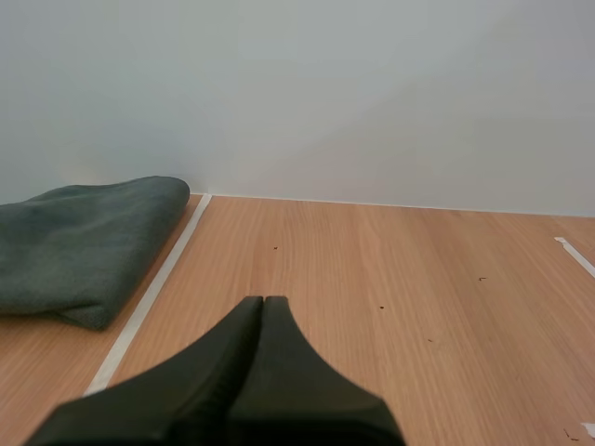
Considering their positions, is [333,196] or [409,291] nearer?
[409,291]

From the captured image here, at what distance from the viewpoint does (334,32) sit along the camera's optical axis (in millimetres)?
384

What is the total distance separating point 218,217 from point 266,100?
15.2 centimetres

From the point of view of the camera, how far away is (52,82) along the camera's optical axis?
0.424m

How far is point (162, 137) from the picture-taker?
455 mm

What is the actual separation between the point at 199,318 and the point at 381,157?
291 millimetres

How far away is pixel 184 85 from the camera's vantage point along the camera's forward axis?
1.378ft

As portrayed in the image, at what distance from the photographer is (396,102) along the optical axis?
0.420 metres

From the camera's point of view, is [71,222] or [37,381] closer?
[37,381]

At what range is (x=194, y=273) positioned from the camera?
0.351 m

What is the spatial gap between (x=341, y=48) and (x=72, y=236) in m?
0.338

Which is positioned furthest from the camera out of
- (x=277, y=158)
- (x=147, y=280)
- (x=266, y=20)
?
(x=277, y=158)

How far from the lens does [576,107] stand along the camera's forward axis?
1.355 feet

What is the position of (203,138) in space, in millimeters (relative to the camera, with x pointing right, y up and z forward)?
(-127, 104, 454)

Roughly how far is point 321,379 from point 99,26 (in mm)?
461

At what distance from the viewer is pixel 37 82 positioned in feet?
1.392

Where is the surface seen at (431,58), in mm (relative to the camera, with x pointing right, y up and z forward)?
(140, 179, 393)
